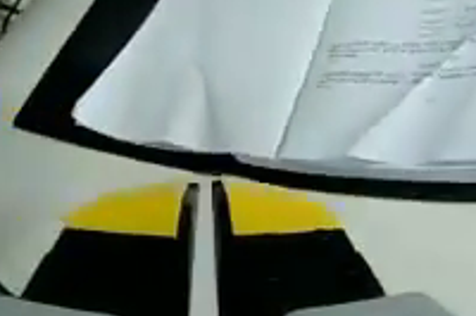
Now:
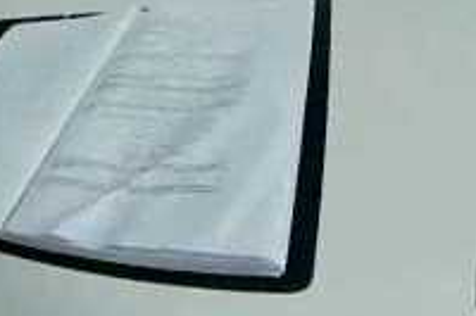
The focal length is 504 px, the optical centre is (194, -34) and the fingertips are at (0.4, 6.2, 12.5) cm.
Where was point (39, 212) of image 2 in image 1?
[325, 126]
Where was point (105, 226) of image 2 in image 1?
[422, 134]
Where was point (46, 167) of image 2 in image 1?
[321, 61]
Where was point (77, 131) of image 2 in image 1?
[352, 6]
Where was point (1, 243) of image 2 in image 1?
[274, 173]
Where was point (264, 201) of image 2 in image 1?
out of view
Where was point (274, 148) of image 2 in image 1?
out of view
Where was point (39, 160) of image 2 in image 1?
[308, 53]
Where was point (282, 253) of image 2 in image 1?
out of view
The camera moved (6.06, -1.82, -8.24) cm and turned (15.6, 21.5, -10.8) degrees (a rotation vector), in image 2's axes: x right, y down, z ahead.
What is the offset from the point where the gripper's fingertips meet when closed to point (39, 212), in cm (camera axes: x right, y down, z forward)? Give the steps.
Match in image 1: (325, 126)
Lens distortion: too large to triangulate
Depth ≈ 29.3 cm
Right of the camera ≈ -10.3 cm
Down from the camera ≈ 16.3 cm
From the fingertips = (right, down, depth) - fingertips = (-10.3, 16.3, 29.3) - (0.4, 6.2, 12.5) = (-10.7, 10.1, 16.8) cm
Between the fingers? no
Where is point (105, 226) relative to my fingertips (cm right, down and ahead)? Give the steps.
Match in image 1: (422, 134)
Lens distortion: too large to triangulate
Depth ≈ 27.2 cm
Right of the camera ≈ -5.3 cm
Down from the camera ≈ 15.8 cm
From the fingertips = (right, down, depth) - fingertips = (-5.3, 15.8, 27.2) - (0.4, 6.2, 12.5) = (-5.7, 9.6, 14.7) cm
Between the fingers? no
